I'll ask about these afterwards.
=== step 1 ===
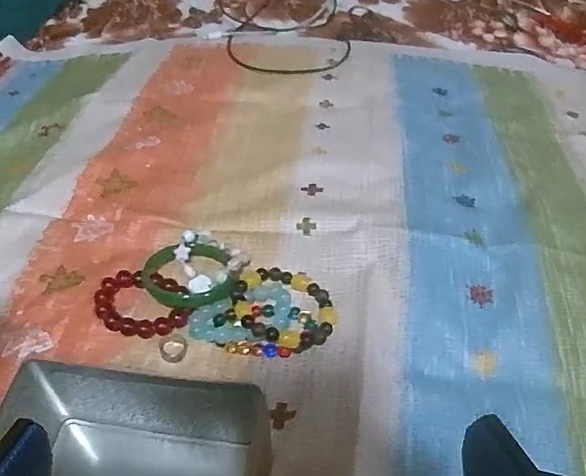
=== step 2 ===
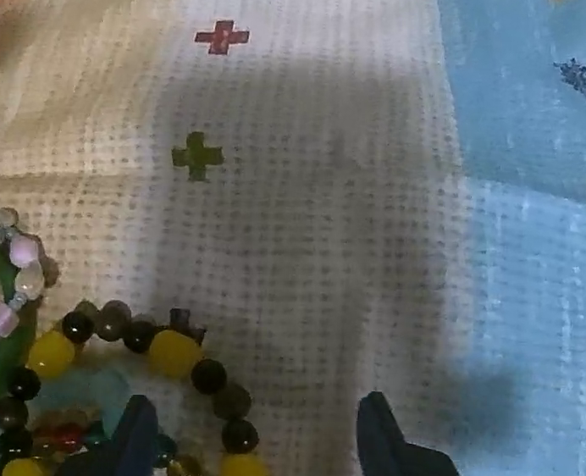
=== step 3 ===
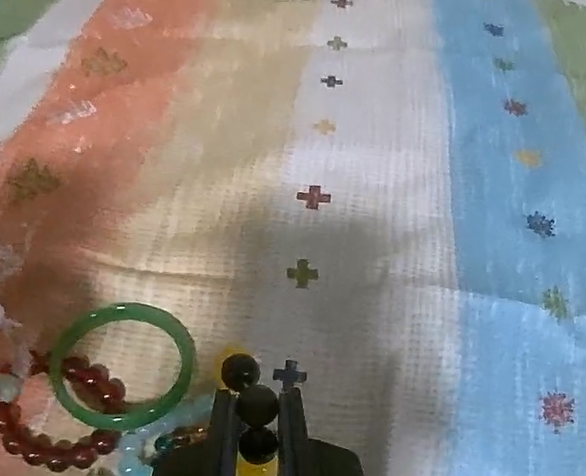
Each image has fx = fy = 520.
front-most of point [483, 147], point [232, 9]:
Point [483, 147]
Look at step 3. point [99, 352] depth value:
25.4 cm
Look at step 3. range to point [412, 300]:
26.5 cm
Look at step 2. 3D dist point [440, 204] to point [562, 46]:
10.4 cm
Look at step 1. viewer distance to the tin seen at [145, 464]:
27.8 cm
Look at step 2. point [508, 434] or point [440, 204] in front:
Point [508, 434]
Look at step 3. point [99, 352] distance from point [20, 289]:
7.0 cm
